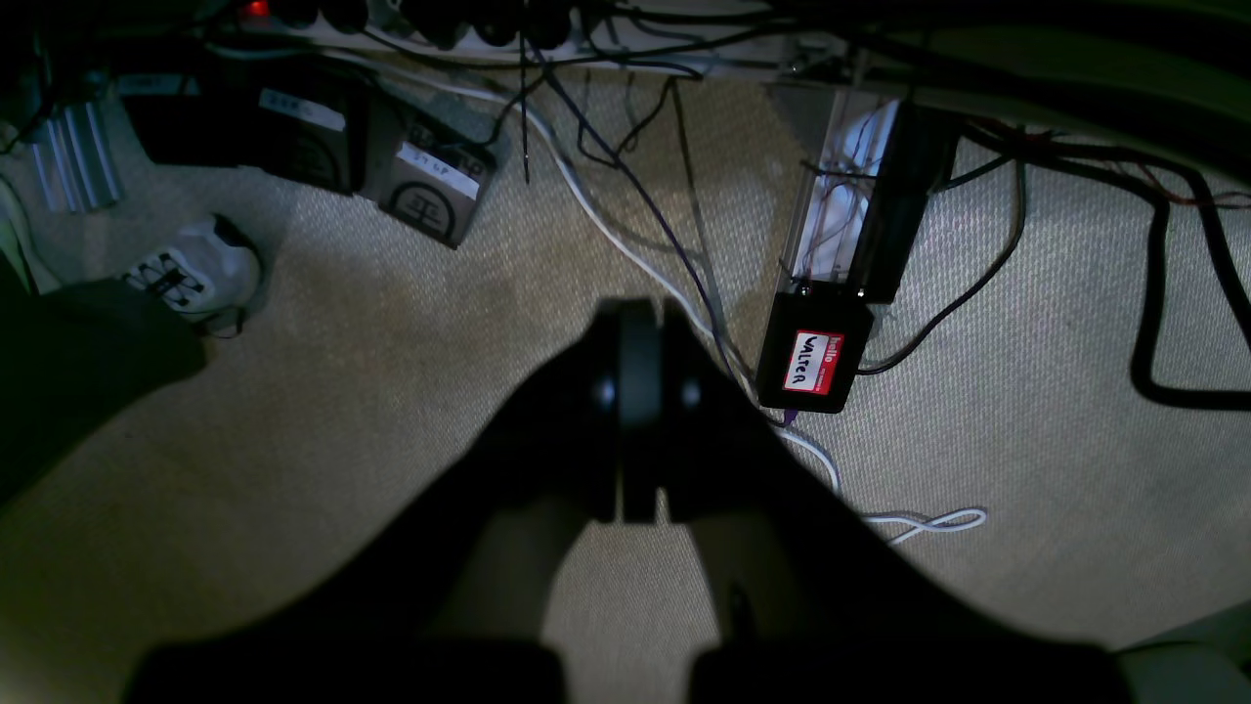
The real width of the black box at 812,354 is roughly 87 millimeters.
